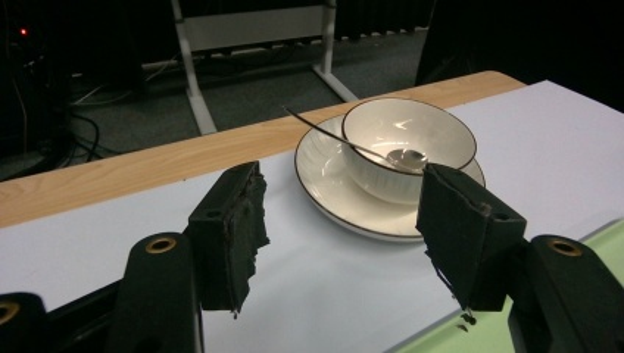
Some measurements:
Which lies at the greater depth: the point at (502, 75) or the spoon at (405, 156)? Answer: The point at (502, 75) is deeper.
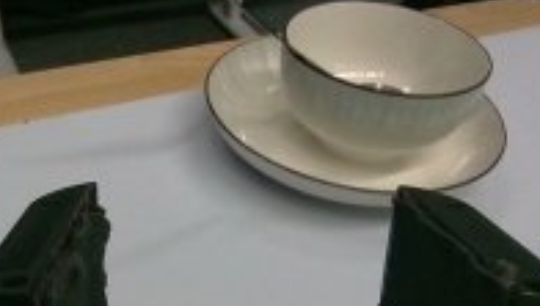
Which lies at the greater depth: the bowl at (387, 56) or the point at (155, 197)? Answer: The bowl at (387, 56) is deeper.
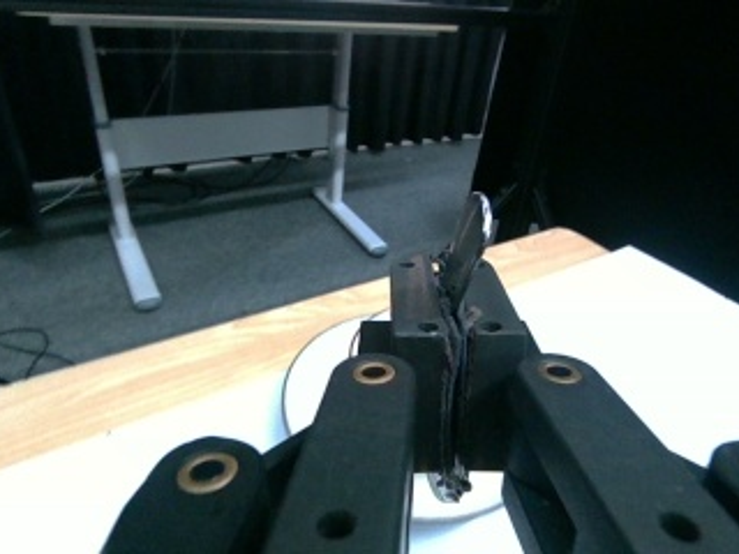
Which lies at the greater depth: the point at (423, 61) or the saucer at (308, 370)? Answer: The point at (423, 61) is deeper.
